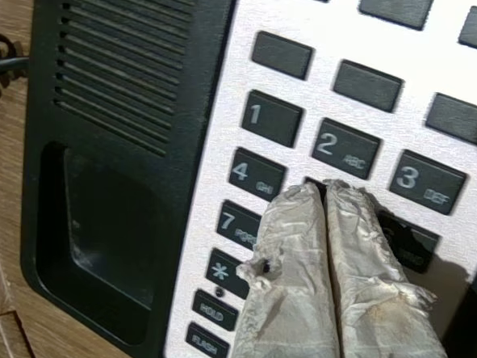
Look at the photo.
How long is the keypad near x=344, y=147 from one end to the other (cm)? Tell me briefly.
Maybe 1.4 centimeters.
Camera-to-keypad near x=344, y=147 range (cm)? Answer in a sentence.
I'd say 11.8 centimeters.
